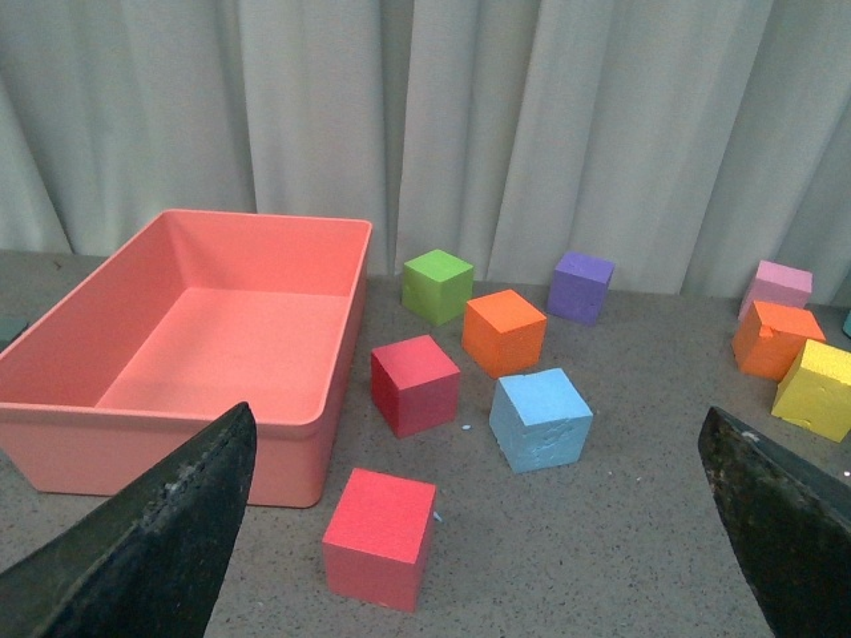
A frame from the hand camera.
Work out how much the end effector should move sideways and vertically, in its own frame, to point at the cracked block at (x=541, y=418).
right by 8.4 cm / down by 20.8 cm
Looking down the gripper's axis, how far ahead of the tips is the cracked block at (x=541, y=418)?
25.1 cm
